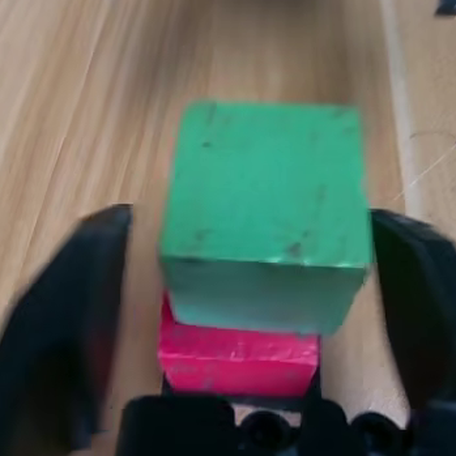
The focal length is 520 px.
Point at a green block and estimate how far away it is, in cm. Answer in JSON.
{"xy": [265, 213], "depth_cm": 9.2}
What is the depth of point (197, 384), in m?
0.139
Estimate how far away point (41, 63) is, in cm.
24.0
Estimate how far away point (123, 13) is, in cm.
25.9
